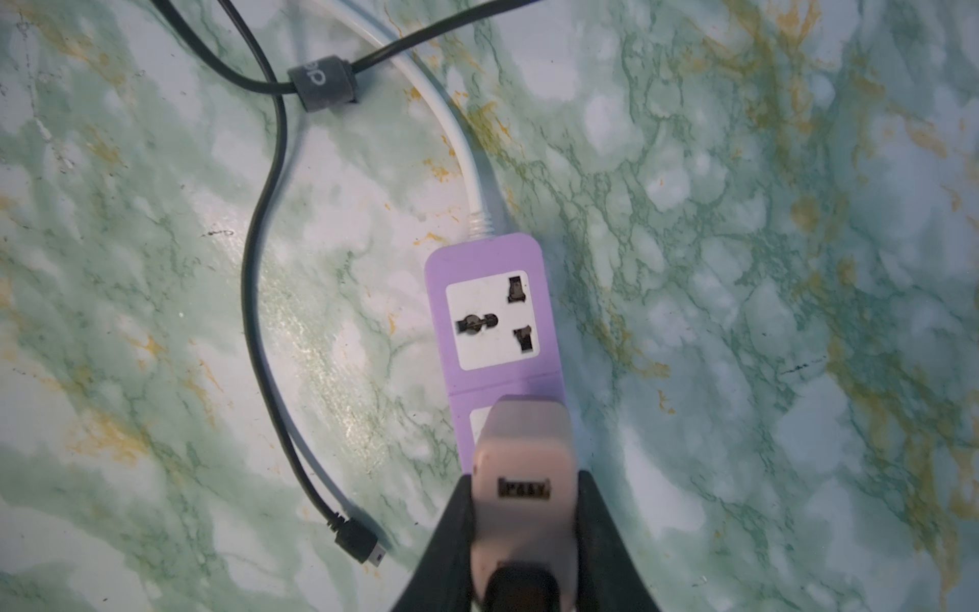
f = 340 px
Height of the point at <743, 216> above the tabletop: 0 millimetres
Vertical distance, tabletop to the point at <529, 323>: 30 millimetres
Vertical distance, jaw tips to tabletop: 74 millimetres
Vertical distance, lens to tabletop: 164 millimetres
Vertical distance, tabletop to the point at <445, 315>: 30 millimetres
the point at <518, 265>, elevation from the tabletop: 30 millimetres
